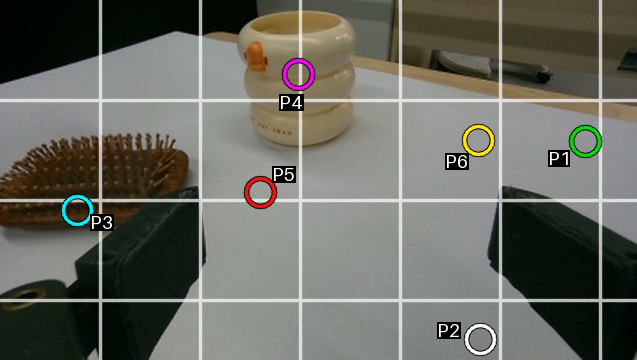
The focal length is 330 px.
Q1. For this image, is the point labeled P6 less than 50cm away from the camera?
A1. Yes.

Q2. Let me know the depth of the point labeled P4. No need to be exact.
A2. It's 26cm away.

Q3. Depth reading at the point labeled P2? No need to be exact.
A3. It's 17cm away.

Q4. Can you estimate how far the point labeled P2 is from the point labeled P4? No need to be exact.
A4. Roughly 22cm.

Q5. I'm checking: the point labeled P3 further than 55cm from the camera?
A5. No.

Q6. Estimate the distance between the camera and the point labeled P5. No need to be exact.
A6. Depth: 26cm.

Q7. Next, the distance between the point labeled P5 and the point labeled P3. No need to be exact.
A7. My estimate is 13cm.

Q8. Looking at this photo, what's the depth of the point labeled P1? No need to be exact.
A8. It's about 30cm away.

